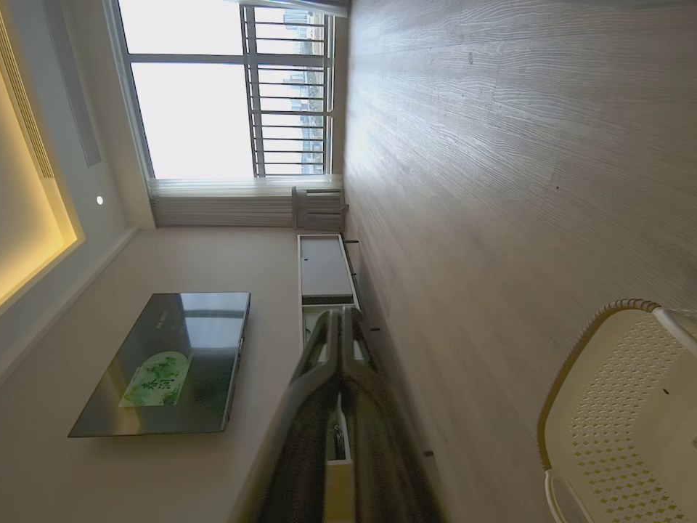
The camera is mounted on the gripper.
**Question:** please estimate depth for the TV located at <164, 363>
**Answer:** about 207cm

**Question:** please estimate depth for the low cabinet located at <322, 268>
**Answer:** about 240cm

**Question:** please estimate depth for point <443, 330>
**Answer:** about 128cm

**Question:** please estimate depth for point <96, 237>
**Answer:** about 338cm

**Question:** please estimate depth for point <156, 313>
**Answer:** about 249cm

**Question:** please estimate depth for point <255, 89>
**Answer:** about 381cm

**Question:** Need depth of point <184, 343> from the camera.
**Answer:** about 222cm

